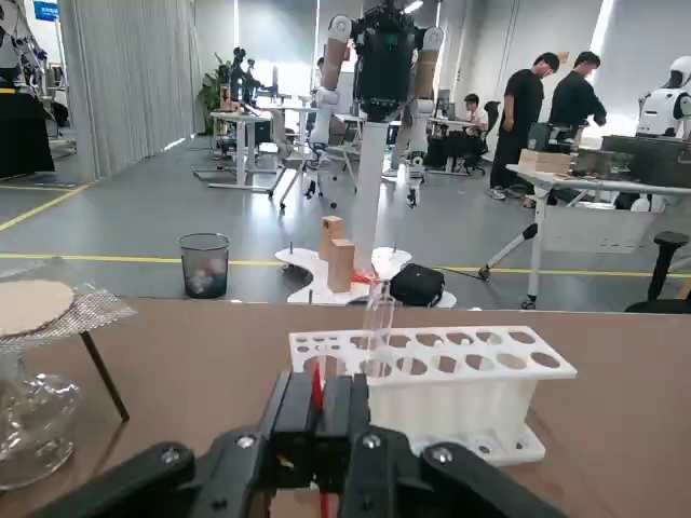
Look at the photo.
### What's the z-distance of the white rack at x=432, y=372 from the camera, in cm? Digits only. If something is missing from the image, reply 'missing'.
31

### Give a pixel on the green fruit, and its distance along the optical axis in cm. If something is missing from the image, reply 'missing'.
missing

